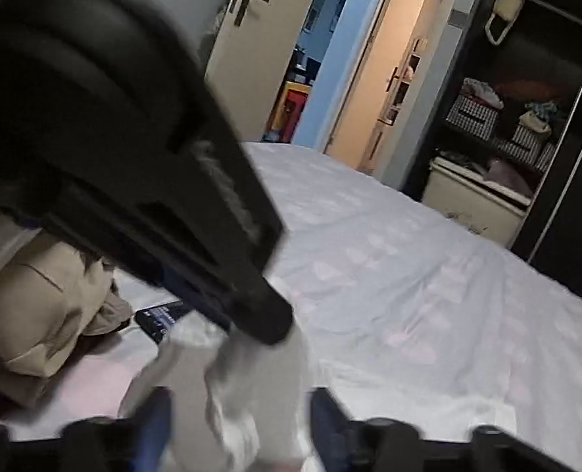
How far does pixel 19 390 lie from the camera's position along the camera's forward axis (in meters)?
0.279

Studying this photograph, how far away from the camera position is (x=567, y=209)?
6.910 ft

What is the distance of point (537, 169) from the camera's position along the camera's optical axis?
2.298 metres

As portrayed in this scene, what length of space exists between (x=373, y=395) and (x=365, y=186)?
2.916 feet

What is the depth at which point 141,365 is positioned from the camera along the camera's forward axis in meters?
0.367

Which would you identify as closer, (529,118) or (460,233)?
(460,233)

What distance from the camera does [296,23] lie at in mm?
2456

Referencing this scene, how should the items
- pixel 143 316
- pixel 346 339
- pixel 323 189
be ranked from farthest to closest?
1. pixel 323 189
2. pixel 346 339
3. pixel 143 316

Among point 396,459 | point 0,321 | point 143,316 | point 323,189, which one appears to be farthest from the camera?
point 323,189

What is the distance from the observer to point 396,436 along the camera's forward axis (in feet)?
0.289

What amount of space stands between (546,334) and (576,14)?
226.2cm

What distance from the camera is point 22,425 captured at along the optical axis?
266 mm

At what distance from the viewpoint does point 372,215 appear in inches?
40.93

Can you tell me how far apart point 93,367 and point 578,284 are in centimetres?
231.5

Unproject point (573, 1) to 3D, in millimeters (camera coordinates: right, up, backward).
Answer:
(1567, 1320, -2172)

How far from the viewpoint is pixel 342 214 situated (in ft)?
3.144

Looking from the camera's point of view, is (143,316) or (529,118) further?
(529,118)

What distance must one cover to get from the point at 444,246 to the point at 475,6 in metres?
1.768

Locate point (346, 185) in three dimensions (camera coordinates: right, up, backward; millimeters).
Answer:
(140, 127, -1225)

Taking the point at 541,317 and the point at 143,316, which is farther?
the point at 541,317

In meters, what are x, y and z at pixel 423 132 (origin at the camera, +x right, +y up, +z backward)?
(0.674, 0.527, -2.404)

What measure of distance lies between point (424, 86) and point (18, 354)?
242.5 centimetres

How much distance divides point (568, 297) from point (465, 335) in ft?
2.174
